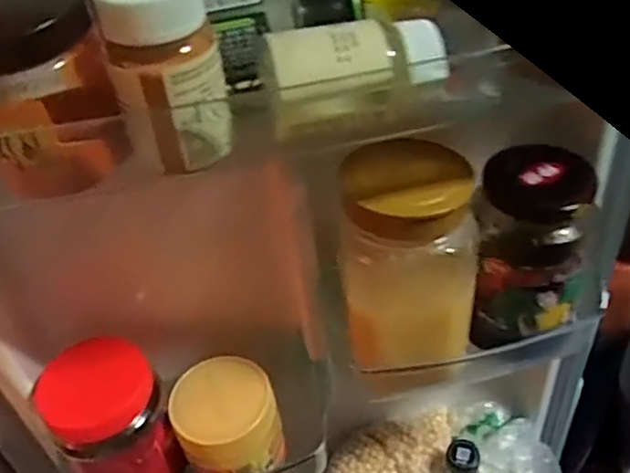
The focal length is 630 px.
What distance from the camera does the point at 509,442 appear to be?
610mm

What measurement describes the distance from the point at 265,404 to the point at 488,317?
0.16 meters

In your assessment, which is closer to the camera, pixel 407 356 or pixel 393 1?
pixel 393 1

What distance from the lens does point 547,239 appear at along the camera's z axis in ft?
1.23

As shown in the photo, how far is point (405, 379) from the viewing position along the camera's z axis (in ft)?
1.35

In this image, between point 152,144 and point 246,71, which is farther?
point 246,71

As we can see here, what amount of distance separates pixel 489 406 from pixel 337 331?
9.45 inches

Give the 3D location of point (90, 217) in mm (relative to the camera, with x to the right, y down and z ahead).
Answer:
(-141, -12, 396)

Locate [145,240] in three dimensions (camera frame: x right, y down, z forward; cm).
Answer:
(-11.1, 0.3, 41.4)

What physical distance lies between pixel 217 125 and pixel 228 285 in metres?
0.21

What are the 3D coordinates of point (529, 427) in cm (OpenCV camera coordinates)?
(21.1, 18.9, 62.2)

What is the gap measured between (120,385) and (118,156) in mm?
198

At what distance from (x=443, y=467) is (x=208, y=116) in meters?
0.47

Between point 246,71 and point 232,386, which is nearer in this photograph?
point 246,71

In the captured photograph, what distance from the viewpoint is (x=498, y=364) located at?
0.42m

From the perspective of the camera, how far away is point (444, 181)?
1.154ft

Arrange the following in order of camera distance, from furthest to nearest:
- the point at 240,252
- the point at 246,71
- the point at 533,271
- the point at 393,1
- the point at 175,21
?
the point at 240,252 → the point at 533,271 → the point at 393,1 → the point at 246,71 → the point at 175,21

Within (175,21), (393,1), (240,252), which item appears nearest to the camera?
(175,21)

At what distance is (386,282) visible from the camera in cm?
36.0

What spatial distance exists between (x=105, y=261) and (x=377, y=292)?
189 millimetres

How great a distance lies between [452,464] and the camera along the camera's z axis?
0.56 m

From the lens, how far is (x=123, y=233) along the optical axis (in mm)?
408

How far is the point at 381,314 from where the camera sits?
379 mm
